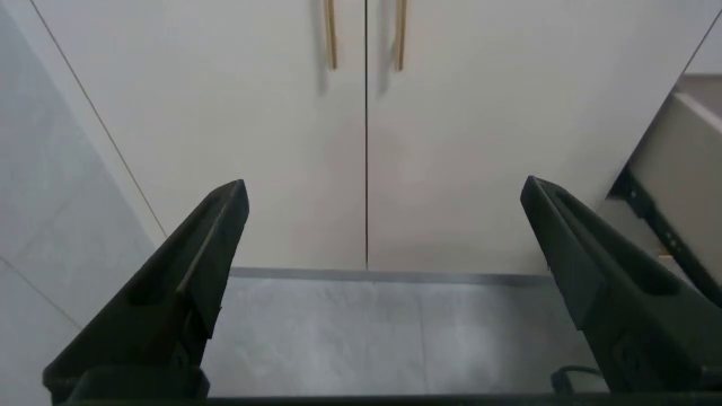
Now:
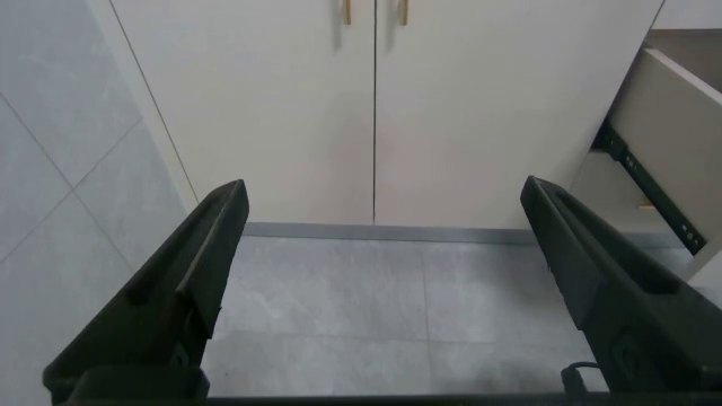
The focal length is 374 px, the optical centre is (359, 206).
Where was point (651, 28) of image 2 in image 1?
[685, 71]
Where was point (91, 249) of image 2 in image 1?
[37, 325]
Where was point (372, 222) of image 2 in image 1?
[366, 267]
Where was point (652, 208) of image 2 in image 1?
[670, 257]
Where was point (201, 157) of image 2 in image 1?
[173, 203]
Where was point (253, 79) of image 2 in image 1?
[227, 123]
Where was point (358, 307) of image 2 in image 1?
[350, 360]
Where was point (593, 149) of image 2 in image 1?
[612, 196]
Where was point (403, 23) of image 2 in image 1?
[398, 67]
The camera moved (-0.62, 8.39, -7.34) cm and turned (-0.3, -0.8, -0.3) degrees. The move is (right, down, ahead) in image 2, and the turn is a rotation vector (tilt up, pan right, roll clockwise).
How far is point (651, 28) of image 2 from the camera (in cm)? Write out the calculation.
Same point in image 1: (685, 71)
Lens distortion: small
Corrected for the turn = (685, 71) rotated by (0.3, 0.8, 0.3) degrees = (696, 69)
Disparity in x = 696 − 651 = 45 px
Pixels from centre = 696 − 359 = 337 px
Depth = (focal length × move right − pixels from centre × move ahead) ÷ disparity = (374 × (-0.62) − 337 × (-7.34)) ÷ 45 = (-231.88 − (-2473.58)) ÷ 45 = 2241.7 ÷ 45 = 49.8 cm
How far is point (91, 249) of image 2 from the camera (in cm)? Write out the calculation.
Same point in image 1: (37, 325)
Lens distortion: small
Corrected for the turn = (37, 325) rotated by (0.3, 0.8, 0.3) degrees = (46, 320)
Disparity in y = 320 − 249 = 71 px
Pixels from centre = 320 − 206 = 114 px
Depth = (focal length × move down − pixels from centre × move ahead) ÷ disparity = (374 × 8.39 − 114 × (-7.34)) ÷ 71 = (3137.86 − (-836.76)) ÷ 71 = 3974.62 ÷ 71 = 56.0 cm
